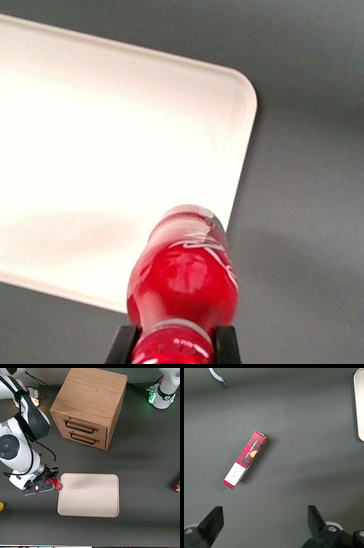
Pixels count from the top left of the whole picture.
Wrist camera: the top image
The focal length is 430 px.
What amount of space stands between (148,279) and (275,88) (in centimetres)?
31.0

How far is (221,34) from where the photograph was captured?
43.1 centimetres

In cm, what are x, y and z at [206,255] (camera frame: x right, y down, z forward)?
(1.1, 3.1, 18.0)

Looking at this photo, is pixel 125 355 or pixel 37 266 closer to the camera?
pixel 125 355

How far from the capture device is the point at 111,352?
0.420ft

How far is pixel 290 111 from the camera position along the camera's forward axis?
432 millimetres

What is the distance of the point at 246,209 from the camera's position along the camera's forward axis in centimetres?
44.1

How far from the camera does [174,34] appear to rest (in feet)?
1.43

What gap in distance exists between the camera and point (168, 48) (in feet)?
1.43

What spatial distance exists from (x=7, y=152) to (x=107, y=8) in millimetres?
179

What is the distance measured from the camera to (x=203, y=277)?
0.562 feet

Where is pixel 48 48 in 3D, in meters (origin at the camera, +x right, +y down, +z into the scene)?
(-0.135, -0.135, 0.443)

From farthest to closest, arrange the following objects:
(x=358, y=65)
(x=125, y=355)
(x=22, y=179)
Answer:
(x=22, y=179), (x=358, y=65), (x=125, y=355)

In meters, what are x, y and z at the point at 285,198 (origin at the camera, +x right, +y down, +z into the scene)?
(0.107, 0.017, 0.437)

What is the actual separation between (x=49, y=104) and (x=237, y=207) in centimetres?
22.0

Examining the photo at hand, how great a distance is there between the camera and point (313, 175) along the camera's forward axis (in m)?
0.43

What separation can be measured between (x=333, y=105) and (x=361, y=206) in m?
0.11

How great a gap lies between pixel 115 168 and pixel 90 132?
0.04m

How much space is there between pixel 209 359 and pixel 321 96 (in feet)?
1.19

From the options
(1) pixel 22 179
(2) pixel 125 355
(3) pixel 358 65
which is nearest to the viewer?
(2) pixel 125 355

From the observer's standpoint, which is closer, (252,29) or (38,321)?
(252,29)

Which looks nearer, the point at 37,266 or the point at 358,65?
the point at 358,65

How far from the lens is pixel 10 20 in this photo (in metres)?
0.44
